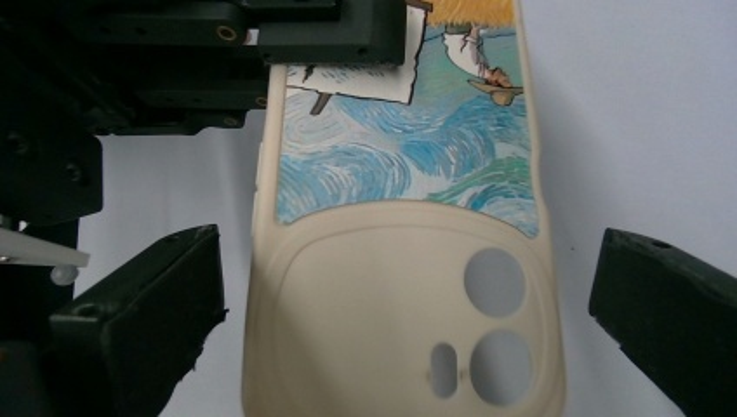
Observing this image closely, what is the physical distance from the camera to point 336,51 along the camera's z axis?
10.0 centimetres

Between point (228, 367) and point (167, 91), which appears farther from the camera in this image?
point (228, 367)

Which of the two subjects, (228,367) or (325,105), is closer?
(325,105)

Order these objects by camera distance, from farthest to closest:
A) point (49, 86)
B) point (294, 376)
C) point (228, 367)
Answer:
point (228, 367) → point (49, 86) → point (294, 376)

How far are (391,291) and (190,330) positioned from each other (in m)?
0.05

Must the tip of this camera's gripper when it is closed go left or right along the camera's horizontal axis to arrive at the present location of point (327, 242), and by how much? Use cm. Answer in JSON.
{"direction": "left", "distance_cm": 1.9}

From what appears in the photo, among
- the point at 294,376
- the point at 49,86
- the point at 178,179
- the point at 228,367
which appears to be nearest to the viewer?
the point at 294,376

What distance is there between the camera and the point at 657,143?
0.18m

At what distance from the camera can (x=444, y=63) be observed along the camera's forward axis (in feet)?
0.37

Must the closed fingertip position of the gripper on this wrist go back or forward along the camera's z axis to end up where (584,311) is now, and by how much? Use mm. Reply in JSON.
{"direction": "forward", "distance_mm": 47}

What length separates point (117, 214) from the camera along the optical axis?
0.764 ft

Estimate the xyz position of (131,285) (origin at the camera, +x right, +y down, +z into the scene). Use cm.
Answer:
(-3.9, 1.3, 6.2)

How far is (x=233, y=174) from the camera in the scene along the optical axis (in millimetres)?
228

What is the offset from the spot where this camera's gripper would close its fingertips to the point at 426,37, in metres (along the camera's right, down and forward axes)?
(0.009, -0.061, 0.003)

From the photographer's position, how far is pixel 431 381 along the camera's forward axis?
0.09 meters

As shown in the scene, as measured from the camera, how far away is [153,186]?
0.776 ft

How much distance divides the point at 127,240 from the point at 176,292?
18.8 centimetres

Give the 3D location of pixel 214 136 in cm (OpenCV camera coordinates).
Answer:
(-9.9, -4.8, 24.4)

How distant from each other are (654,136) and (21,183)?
0.837 ft

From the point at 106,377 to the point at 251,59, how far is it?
0.343ft

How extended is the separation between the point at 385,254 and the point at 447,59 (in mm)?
62

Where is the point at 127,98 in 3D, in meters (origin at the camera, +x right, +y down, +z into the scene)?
(-0.084, -0.039, 0.131)

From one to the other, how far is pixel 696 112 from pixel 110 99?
0.848ft

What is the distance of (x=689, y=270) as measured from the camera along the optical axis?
67 mm

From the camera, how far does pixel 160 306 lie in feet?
0.21

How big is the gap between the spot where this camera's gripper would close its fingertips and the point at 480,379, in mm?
86
